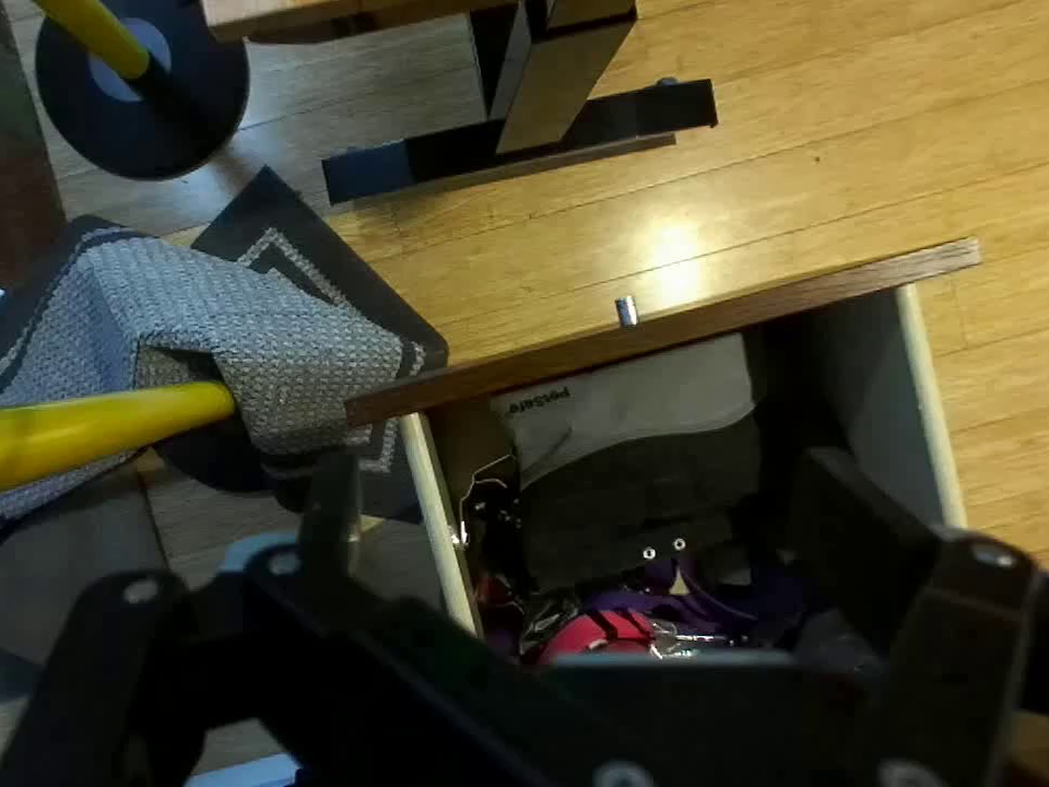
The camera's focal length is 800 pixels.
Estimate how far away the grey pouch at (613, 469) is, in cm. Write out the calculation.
Real size: about 16.6 cm
Edges: (519, 495), (759, 430)
Size in the image = sqrt((759 - 519)^2 + (495 - 430)^2) = 249 px
Depth = focal length * real size / size in the image = 800 * 16.6 / 249 = 53.3 cm
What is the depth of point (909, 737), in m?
0.075
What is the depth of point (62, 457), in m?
0.671
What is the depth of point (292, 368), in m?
1.212
